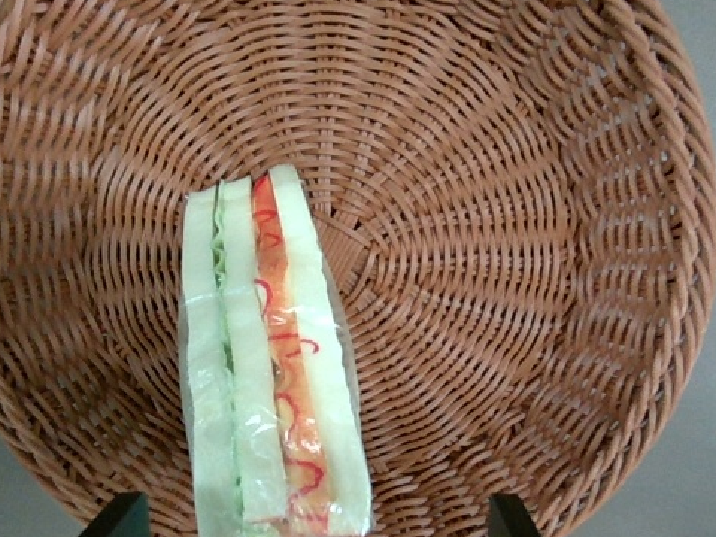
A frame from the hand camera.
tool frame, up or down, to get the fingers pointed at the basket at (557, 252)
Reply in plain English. To aim directly at the basket at (557, 252), the end effector must shift, in its own frame, up.
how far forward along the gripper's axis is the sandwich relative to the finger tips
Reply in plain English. The sandwich lies ahead of the gripper tips, along the gripper axis, by 1.3cm.
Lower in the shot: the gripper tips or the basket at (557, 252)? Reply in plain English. In the shot, the gripper tips appear lower than the basket at (557, 252).
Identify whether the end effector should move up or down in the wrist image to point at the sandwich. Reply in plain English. In the gripper's camera frame, the direction toward the sandwich is up.
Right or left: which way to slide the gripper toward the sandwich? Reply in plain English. Horizontally, the sandwich is offset from the gripper to the left.
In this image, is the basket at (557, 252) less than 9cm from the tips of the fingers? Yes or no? no
